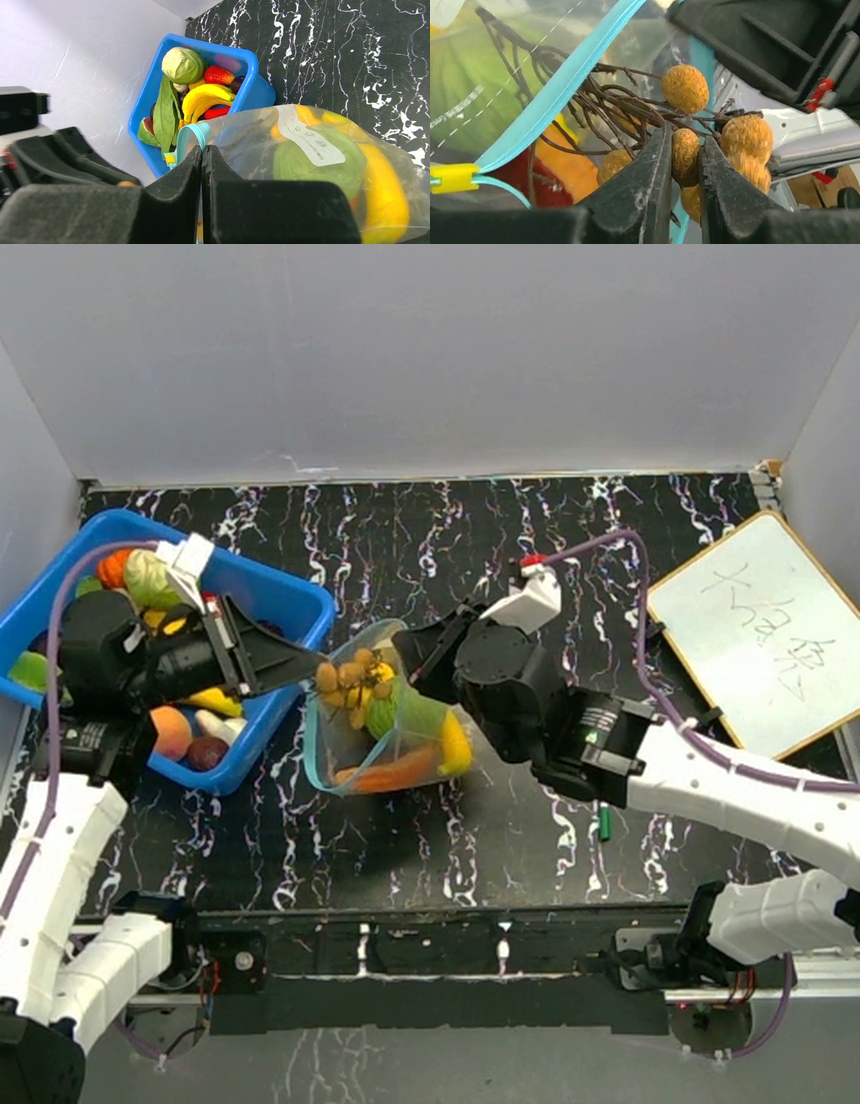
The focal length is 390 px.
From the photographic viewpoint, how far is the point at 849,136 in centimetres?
81.8

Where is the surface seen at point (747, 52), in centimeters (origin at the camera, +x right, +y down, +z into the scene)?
(5.6, -3.7, 20.3)

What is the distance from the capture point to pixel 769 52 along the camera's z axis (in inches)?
8.08

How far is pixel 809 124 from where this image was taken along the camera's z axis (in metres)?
0.549

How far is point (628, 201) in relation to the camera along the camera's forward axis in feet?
0.273

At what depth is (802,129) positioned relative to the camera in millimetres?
554

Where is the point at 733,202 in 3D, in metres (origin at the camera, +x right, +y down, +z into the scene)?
(0.019, 0.017, 0.081)

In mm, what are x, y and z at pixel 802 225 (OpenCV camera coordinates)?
(13, 9, 32)

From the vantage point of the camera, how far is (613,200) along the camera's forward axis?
8.4 cm

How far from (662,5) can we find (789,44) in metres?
0.071

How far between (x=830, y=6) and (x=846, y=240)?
206mm

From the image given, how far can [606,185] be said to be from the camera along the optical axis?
9.4cm

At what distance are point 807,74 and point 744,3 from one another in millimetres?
52

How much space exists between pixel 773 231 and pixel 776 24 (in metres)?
0.191

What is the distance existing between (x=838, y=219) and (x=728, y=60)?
0.577 feet

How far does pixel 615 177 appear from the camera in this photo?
0.326ft

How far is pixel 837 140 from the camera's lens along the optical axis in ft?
2.758
